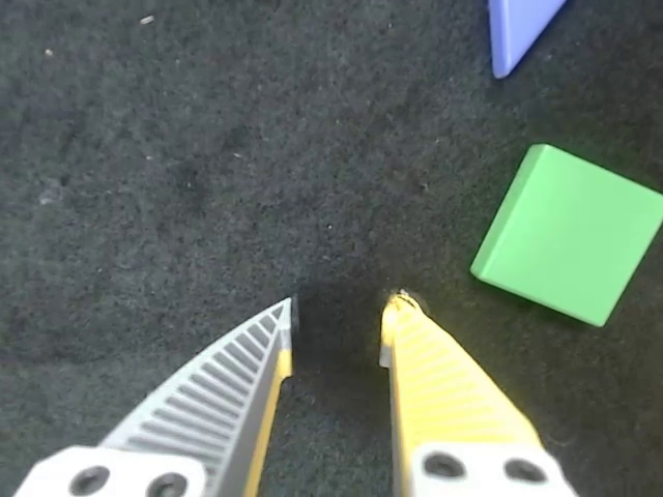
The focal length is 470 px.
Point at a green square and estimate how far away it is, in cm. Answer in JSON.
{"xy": [568, 232], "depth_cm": 12.6}
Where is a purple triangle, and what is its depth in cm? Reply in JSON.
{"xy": [521, 28], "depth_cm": 11.8}
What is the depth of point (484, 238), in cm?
13.5
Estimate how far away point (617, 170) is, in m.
0.129
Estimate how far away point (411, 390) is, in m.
0.091
